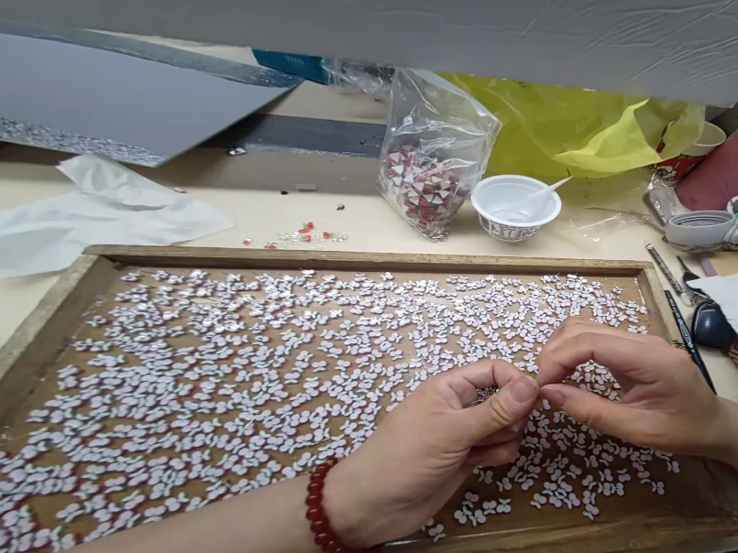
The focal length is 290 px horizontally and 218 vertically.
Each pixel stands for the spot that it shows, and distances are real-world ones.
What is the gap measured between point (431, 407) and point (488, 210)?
24.5 centimetres

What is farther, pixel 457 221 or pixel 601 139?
pixel 457 221

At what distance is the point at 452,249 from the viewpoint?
29.8cm

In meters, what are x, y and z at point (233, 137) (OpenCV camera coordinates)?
(-0.134, -0.207, 0.446)

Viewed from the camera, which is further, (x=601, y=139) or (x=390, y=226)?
(x=390, y=226)

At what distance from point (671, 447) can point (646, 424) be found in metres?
0.022

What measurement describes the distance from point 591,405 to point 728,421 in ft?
0.248

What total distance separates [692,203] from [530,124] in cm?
25.4

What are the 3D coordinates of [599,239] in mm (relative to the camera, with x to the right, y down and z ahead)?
(243, -61, 260)

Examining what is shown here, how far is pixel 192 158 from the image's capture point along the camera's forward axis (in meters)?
0.432

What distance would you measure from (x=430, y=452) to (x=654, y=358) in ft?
0.391

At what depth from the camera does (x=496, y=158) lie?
0.319 m

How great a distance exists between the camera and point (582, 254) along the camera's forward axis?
256mm

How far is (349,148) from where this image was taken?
0.421 metres

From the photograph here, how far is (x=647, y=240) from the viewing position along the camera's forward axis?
0.242m

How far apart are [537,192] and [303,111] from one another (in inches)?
13.94

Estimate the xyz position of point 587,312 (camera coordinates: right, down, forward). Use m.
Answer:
(0.188, 0.043, 0.215)

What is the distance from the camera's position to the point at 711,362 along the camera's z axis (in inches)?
6.22

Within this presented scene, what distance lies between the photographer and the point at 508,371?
158 millimetres

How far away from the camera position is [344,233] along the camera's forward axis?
1.099 ft
